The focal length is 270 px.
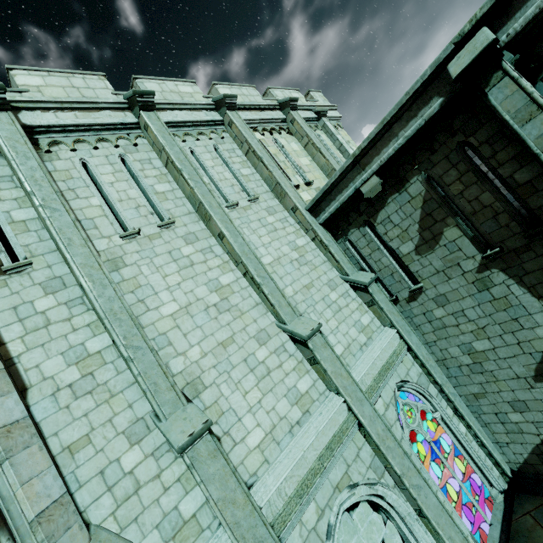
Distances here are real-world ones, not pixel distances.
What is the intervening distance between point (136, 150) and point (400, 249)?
27.2 ft

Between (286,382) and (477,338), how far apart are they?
5422 mm

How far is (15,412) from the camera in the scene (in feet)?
13.0

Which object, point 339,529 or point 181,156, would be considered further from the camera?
point 181,156

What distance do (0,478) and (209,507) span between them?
9.93ft

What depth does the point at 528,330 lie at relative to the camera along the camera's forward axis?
6.54m

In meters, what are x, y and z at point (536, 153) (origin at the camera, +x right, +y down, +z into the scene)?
(4.97, -2.22, 5.09)

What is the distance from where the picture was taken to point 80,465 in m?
4.25

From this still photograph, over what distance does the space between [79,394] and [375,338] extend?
7.46m

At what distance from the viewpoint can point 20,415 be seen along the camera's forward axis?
157 inches

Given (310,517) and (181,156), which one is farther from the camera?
(181,156)

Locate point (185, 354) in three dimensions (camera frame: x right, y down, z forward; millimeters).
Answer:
(-1831, 1759, 5773)

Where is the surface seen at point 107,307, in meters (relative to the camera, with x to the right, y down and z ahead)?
(-3.13, 0.69, 5.18)

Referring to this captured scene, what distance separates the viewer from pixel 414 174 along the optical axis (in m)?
7.05

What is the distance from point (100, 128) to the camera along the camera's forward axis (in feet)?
24.6

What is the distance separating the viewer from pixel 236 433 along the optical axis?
17.7 ft

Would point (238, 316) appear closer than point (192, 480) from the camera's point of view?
No

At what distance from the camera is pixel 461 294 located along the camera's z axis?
734 centimetres

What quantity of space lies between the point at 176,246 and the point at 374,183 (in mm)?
5692

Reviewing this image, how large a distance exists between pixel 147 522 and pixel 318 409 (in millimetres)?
3725

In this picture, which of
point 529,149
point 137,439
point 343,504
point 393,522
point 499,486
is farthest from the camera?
point 499,486

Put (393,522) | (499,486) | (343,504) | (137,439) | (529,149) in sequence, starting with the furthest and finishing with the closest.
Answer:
(499,486) > (393,522) > (343,504) > (529,149) > (137,439)

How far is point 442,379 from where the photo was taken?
325 inches
